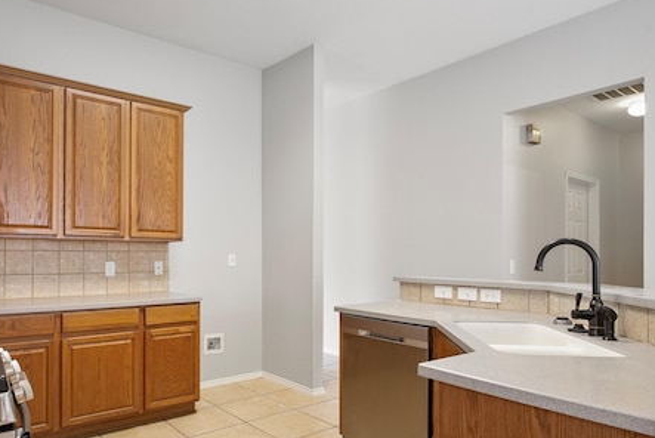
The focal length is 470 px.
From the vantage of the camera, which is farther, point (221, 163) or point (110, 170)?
point (221, 163)

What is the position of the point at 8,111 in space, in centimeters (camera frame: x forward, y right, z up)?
(274, -197, 66)

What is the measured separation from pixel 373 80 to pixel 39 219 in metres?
3.46

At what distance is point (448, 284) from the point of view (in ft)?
9.26

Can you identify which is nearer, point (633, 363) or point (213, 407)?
point (633, 363)

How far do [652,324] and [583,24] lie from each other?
2.77 metres

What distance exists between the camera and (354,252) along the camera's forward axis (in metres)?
5.52

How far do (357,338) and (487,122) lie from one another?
2529 mm

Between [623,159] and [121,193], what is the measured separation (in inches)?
246

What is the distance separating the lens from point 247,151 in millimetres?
4373

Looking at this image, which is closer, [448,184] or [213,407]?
[213,407]

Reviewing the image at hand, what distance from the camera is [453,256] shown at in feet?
14.5

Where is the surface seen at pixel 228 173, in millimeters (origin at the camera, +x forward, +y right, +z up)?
(4215, -916, 405)

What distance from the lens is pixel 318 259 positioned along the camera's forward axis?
390 centimetres

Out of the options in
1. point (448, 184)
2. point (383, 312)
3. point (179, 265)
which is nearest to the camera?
point (383, 312)

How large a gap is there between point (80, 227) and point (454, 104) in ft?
11.1

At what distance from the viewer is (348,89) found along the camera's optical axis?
5270 millimetres

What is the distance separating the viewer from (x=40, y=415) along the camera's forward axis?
251 cm

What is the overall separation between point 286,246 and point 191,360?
4.35 feet

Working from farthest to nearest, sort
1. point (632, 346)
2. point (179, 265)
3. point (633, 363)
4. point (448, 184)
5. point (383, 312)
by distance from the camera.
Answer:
point (448, 184)
point (179, 265)
point (383, 312)
point (632, 346)
point (633, 363)

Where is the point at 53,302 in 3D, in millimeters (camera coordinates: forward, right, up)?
(2762, -1727, -528)

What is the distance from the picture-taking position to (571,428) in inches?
40.4

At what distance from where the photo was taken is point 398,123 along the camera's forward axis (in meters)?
5.04
